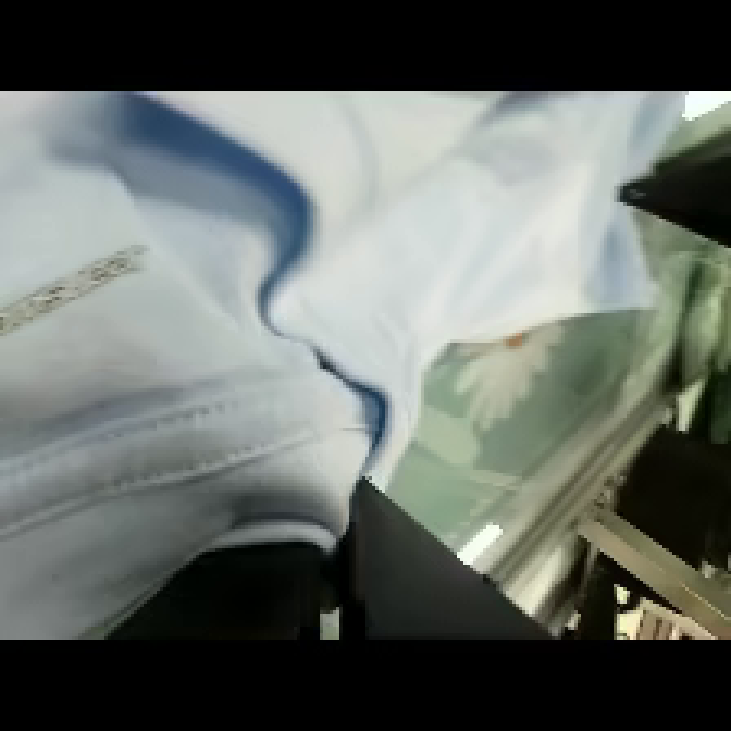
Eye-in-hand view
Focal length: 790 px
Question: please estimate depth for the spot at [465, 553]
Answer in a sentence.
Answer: Relative to the camera, the spot at [465, 553] sits at a depth of 42.8 centimeters.

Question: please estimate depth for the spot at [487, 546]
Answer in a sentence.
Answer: Relative to the camera, the spot at [487, 546] sits at a depth of 45.3 centimeters.

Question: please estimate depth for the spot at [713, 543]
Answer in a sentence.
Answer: Relative to the camera, the spot at [713, 543] sits at a depth of 56.3 centimeters.

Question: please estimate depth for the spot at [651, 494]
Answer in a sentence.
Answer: Relative to the camera, the spot at [651, 494] sits at a depth of 58.8 centimeters.

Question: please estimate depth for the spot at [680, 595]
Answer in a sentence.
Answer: Relative to the camera, the spot at [680, 595] sits at a depth of 49.1 centimeters.

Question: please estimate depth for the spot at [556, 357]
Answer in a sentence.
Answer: Relative to the camera, the spot at [556, 357] sits at a depth of 43.2 centimeters.

